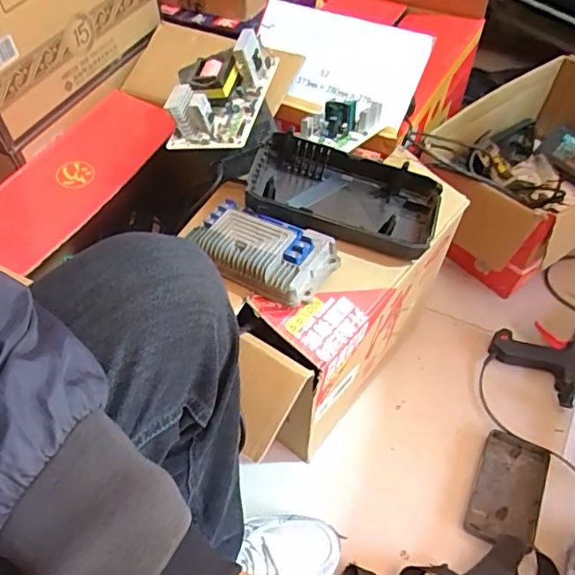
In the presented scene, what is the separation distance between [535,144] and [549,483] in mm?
665

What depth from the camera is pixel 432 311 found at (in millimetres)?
933

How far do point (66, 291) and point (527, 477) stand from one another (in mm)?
687

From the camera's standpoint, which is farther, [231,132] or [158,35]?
[158,35]

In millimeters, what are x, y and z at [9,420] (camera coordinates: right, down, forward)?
(-128, 61, 234)

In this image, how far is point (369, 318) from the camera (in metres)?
0.604

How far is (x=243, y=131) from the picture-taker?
2.217 feet

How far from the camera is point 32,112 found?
752 mm

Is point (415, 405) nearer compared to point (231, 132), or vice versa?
point (231, 132)

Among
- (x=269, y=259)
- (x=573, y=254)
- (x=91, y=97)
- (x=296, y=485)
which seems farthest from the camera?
(x=573, y=254)

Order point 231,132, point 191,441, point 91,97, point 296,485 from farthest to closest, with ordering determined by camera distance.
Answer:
point 91,97
point 296,485
point 231,132
point 191,441

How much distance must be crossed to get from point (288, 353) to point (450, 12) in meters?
0.773

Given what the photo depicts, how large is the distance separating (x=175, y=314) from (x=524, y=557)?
576 millimetres

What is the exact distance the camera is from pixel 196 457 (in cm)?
40.0

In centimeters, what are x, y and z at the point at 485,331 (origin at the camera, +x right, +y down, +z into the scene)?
(32.1, 7.4, 90.3)

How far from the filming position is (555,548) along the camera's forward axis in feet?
2.203

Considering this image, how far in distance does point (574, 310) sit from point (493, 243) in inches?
7.97

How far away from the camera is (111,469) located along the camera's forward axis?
0.246m

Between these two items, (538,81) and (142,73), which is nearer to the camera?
(142,73)

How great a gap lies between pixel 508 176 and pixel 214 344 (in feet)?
2.752

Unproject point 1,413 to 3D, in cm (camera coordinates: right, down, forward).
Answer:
(-13.3, 5.8, 23.6)

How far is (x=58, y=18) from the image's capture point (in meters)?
0.749

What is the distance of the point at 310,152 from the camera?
65.6 cm
